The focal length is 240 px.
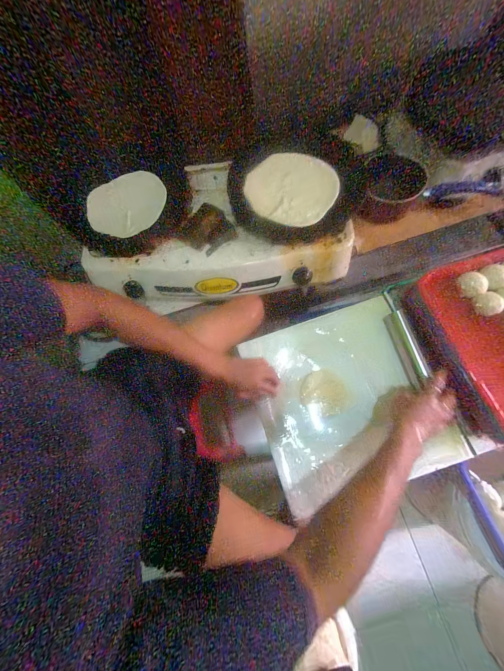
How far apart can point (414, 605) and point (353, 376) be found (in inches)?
31.69

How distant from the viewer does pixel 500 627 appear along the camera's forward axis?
2.061 ft

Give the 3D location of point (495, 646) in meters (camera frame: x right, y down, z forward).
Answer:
(0.603, 0.770, 0.601)

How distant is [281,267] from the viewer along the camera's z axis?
1.977ft

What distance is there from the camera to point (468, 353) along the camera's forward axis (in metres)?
0.51

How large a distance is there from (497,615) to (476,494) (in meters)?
0.41

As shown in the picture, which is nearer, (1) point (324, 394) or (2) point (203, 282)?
(1) point (324, 394)

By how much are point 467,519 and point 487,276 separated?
613 millimetres

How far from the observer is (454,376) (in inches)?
20.15

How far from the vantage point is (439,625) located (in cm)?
68.3

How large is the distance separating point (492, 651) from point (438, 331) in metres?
0.81

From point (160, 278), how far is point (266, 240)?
0.943ft

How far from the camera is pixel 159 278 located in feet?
2.06

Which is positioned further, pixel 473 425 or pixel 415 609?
pixel 415 609

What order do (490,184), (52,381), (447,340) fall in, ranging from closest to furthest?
(52,381) < (447,340) < (490,184)

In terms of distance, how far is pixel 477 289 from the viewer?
1.694ft

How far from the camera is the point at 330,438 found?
0.52 m

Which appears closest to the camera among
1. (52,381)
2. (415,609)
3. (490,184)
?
(52,381)

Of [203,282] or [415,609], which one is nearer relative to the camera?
[203,282]

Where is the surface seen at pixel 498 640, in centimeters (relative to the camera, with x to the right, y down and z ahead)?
(61.5, 76.3, 60.6)

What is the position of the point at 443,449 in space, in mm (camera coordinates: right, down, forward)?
(394, 235, 498)

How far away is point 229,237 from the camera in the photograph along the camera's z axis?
0.62 metres

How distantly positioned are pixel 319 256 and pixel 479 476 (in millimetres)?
640
